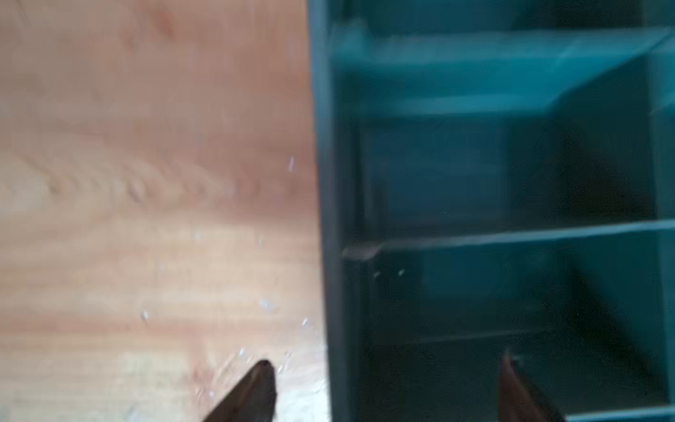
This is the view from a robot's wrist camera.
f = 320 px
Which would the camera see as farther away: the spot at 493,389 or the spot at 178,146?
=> The spot at 178,146 is more distant.
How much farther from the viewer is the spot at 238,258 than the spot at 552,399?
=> Around 6.7 centimetres deeper.
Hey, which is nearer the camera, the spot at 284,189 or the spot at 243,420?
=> The spot at 243,420 is closest.
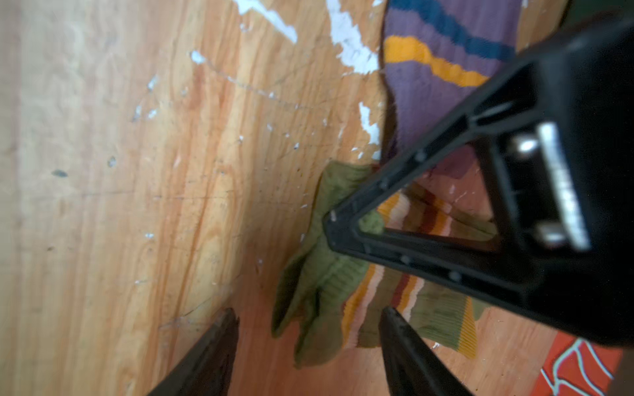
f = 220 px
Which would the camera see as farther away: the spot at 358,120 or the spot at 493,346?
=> The spot at 493,346 is more distant.
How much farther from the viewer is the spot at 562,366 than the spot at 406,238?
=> Around 34.3 centimetres deeper.
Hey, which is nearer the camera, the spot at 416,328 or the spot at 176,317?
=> The spot at 176,317 is closest.
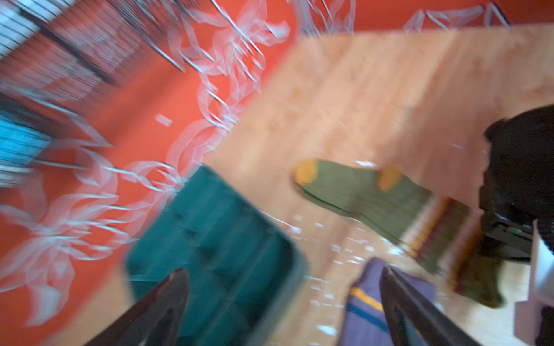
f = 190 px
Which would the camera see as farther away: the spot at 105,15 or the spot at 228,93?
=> The spot at 228,93 is more distant.
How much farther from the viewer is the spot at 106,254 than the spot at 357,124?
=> Around 8.9 centimetres deeper.
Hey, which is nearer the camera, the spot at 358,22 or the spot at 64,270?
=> The spot at 64,270 is closest.
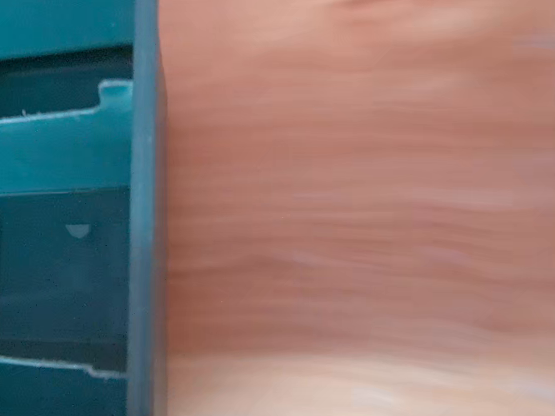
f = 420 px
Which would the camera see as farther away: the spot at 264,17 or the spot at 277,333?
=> The spot at 264,17 is more distant.
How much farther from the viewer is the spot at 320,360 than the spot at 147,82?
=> Around 8.3 centimetres deeper.
